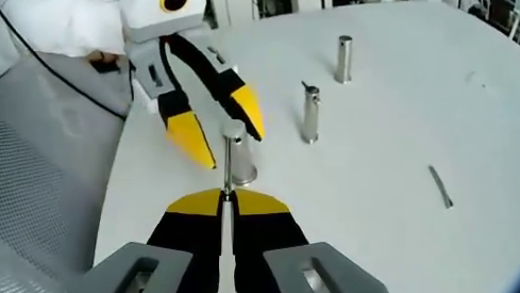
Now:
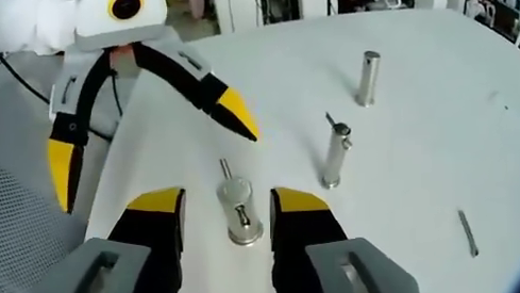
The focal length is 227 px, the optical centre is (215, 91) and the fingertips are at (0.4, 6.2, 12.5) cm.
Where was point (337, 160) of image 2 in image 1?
[311, 116]
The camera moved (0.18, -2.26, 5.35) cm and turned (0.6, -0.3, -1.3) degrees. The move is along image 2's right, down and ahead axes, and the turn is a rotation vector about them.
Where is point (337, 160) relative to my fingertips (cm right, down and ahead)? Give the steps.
Same point in image 1: (311, 116)
Lens distortion: too large to triangulate
Depth ≈ 14.3 cm
Right of the camera ≈ 8.9 cm
Down from the camera ≈ 5.0 cm
Offset = (right, down, depth) - fingertips = (8.9, 5.0, 14.3) - (0.4, 6.2, 12.5) = (8.5, -1.2, 1.8) cm
Would the fingertips close on that exact spot? no
